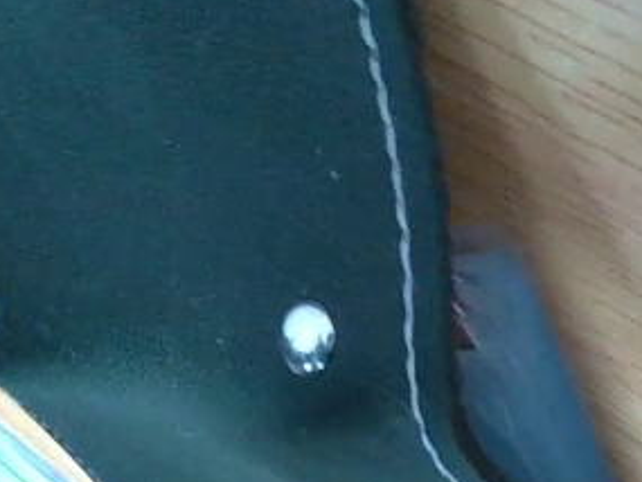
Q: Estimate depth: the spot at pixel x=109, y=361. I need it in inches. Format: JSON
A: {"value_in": 4.8}
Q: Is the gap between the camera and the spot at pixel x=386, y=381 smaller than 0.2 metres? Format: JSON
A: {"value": true}
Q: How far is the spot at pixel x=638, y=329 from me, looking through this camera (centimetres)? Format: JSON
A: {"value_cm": 7.6}
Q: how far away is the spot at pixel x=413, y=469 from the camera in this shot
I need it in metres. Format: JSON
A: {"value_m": 0.090}
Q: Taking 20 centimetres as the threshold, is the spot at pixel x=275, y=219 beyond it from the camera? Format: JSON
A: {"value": false}
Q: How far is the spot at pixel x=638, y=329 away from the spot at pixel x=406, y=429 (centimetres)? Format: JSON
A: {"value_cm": 2.5}
